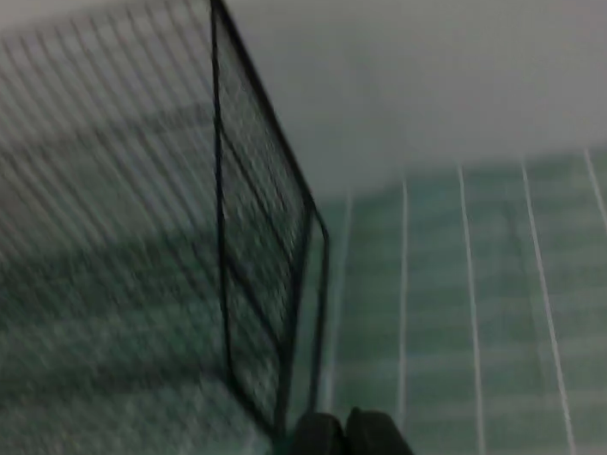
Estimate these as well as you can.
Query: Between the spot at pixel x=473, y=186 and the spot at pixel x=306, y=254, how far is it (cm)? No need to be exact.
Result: Approx. 14 cm.
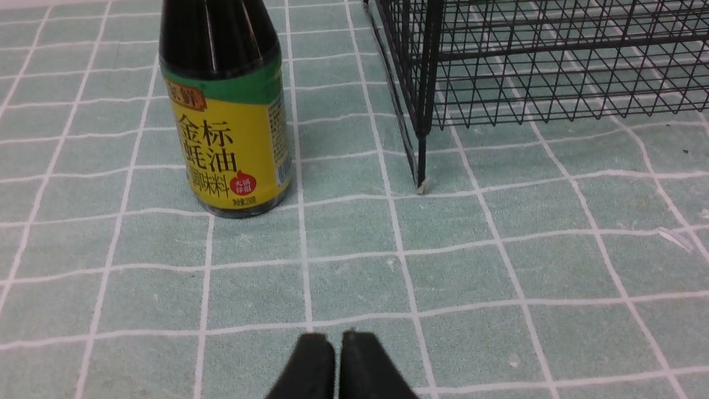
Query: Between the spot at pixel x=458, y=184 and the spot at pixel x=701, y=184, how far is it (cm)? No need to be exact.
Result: Approx. 13 cm.
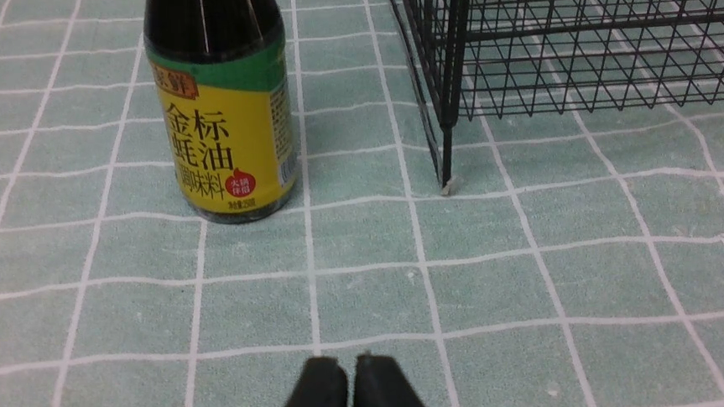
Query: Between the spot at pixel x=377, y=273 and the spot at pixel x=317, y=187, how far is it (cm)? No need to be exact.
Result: Approx. 6 cm.
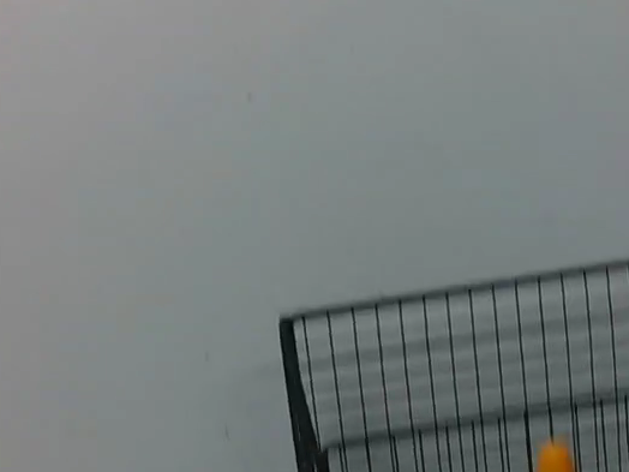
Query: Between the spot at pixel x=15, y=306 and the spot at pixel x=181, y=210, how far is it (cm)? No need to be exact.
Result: Approx. 10 cm.
